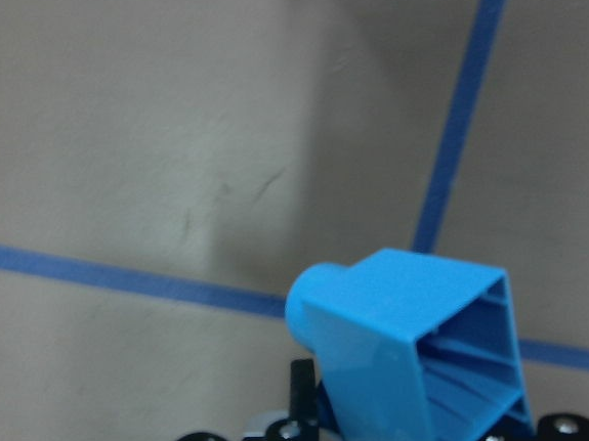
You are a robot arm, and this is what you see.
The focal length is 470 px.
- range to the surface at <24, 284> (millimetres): 204
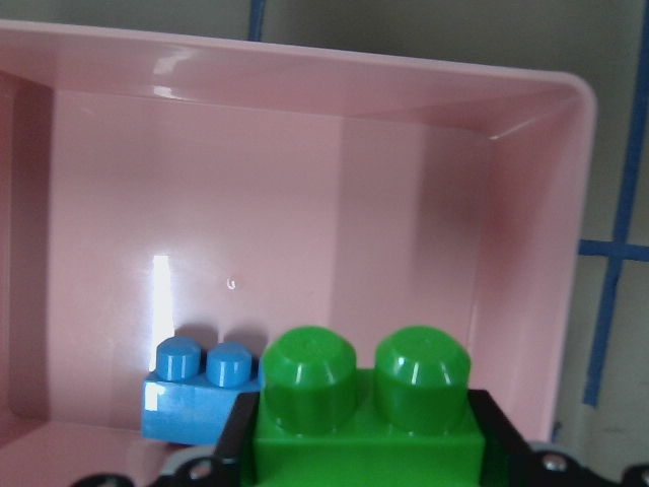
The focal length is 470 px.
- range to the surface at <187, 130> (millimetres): 297
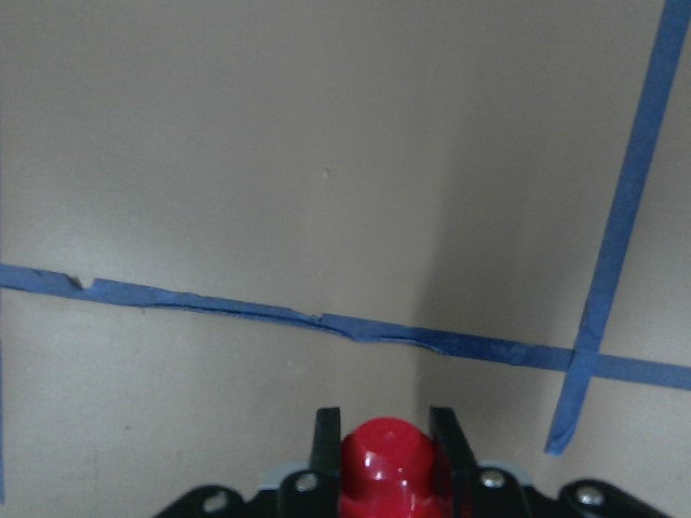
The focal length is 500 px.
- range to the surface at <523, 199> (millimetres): 186
